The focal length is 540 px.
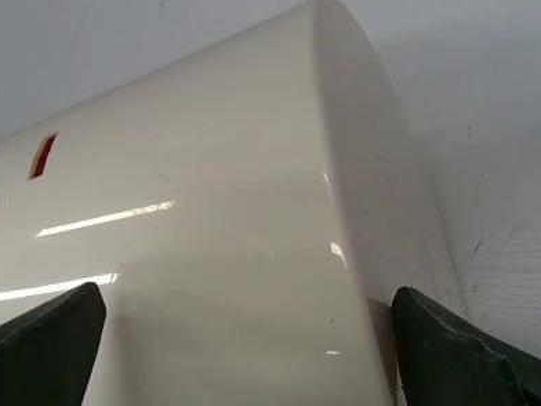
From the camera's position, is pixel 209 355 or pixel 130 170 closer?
pixel 209 355

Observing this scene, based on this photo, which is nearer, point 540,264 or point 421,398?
point 421,398

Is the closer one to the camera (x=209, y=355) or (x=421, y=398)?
(x=421, y=398)

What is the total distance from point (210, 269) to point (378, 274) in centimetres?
4.6

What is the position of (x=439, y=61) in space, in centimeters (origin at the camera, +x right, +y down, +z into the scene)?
(11.9, -10.0, 38.8)

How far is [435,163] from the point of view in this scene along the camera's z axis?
1.231 feet

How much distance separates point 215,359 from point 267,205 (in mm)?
43

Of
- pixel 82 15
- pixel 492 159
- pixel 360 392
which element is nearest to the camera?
pixel 360 392

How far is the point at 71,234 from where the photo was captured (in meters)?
0.170

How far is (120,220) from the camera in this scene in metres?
0.163

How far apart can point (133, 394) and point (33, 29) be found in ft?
1.826

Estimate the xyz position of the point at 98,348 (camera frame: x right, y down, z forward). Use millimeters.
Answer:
(-46, 39, 142)

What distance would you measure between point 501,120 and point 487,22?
72 mm

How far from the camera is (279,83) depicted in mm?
159

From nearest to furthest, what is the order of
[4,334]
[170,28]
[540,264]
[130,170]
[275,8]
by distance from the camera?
1. [4,334]
2. [130,170]
3. [540,264]
4. [275,8]
5. [170,28]

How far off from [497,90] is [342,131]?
25.6cm

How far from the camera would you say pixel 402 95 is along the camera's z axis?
15.56 inches

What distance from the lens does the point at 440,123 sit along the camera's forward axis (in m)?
0.379

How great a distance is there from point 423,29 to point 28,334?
367 mm

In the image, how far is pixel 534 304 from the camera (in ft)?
1.083

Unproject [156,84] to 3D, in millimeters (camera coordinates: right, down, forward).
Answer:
(-40, -41, 193)

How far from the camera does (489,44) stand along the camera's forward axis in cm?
37.5

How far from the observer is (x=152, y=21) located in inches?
20.52
